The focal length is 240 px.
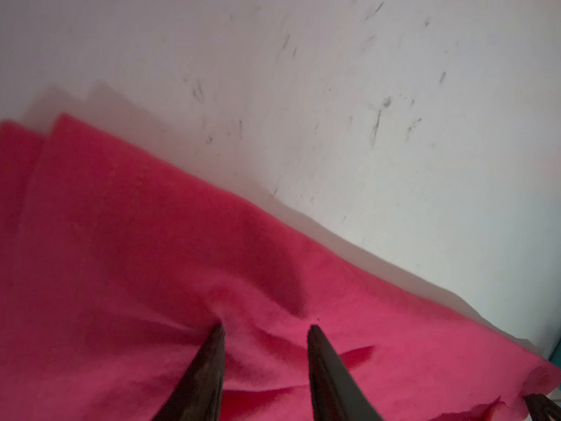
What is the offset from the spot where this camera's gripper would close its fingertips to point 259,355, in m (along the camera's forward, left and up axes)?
(0.014, 0.003, -0.012)

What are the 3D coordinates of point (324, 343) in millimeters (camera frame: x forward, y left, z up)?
(84, -15, -43)

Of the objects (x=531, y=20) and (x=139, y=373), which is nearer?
(x=139, y=373)

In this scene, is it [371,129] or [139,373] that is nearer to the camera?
[139,373]

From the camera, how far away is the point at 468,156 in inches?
6.60

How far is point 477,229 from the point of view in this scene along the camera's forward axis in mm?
201

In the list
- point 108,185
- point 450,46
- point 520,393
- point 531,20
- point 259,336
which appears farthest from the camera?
point 520,393

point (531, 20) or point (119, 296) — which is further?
point (531, 20)

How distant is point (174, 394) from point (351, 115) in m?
0.117

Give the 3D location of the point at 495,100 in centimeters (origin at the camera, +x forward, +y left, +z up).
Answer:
(16.6, -14.3, 6.9)

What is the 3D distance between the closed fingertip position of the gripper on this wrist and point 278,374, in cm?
3.4

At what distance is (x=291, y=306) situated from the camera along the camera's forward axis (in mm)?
107

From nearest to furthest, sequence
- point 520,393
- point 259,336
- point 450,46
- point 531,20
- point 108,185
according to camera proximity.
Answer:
1. point 108,185
2. point 259,336
3. point 450,46
4. point 531,20
5. point 520,393

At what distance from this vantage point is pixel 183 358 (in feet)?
0.304

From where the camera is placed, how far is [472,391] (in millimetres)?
284

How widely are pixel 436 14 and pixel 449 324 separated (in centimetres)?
19.5

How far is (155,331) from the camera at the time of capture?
0.085 m

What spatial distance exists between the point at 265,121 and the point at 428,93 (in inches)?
3.88

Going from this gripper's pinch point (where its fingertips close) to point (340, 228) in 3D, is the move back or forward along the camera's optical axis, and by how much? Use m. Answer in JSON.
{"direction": "forward", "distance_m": 0.032}

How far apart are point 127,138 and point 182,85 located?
0.078 feet

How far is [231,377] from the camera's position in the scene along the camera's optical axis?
0.349 ft

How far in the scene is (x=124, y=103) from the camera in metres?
0.069

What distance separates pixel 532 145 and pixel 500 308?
16.7 cm

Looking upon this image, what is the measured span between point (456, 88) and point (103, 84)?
17.5 centimetres

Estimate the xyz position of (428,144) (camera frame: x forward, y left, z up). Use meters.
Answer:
(0.143, -0.086, 0.036)

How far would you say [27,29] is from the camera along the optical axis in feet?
0.182

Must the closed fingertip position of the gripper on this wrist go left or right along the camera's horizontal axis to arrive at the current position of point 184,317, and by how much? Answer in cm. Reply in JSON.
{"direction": "left", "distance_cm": 3.0}
